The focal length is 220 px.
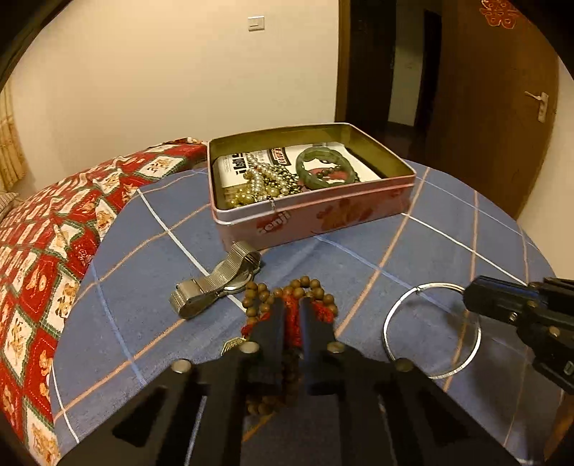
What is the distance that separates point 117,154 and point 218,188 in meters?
1.642

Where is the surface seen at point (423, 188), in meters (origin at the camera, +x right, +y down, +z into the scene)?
(0.179, -0.078, 0.247)

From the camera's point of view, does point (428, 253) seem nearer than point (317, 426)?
No

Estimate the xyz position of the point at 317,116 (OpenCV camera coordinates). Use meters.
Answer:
(0.166, -0.766, 1.127)

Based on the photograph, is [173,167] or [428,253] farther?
[173,167]

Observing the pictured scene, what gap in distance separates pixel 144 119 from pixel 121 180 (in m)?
1.222

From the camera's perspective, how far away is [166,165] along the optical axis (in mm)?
335

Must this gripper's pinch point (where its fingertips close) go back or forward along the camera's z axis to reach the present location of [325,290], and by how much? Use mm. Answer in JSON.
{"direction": "forward", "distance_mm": 26}

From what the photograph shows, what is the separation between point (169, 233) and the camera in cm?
19.3

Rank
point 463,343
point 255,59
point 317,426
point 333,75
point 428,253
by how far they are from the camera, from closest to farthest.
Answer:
point 317,426 < point 463,343 < point 428,253 < point 255,59 < point 333,75

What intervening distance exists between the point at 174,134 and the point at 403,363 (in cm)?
153.7

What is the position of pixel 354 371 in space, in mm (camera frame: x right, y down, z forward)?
(22, 42, 64)

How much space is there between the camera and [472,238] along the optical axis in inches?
7.34

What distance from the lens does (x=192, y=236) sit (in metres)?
0.194

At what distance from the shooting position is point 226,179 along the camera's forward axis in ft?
0.817

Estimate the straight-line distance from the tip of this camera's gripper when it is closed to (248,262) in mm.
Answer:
47

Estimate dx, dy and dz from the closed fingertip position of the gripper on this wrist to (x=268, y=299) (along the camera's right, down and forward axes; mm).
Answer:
(-13, -1, 8)

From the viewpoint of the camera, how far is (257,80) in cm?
95.3

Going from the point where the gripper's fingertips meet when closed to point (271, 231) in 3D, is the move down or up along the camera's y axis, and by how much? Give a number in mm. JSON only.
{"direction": "up", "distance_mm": 47}

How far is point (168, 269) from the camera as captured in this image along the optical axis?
0.547ft

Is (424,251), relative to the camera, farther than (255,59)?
No

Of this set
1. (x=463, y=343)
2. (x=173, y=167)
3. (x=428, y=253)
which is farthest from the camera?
(x=173, y=167)

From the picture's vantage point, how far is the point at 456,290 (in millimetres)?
145

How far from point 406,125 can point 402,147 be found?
0.847 meters

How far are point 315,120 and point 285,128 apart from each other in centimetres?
107.9

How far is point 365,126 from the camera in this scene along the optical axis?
2.500m

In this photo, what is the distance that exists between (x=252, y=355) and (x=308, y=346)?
0.023m
